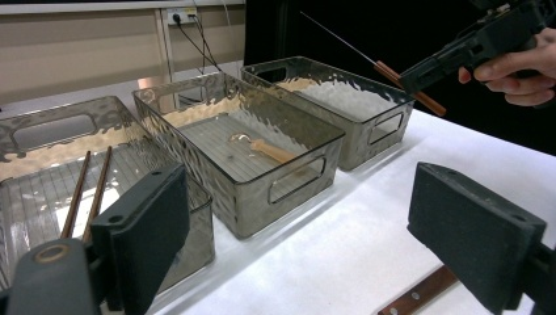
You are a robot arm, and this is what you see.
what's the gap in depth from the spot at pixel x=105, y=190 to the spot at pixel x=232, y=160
Approximately 0.066 metres.

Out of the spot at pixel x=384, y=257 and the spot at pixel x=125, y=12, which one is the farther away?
The spot at pixel x=125, y=12.

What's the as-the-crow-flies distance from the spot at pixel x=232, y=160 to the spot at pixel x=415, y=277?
Approximately 0.257 metres.

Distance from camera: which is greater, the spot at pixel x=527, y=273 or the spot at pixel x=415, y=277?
The spot at pixel x=415, y=277.

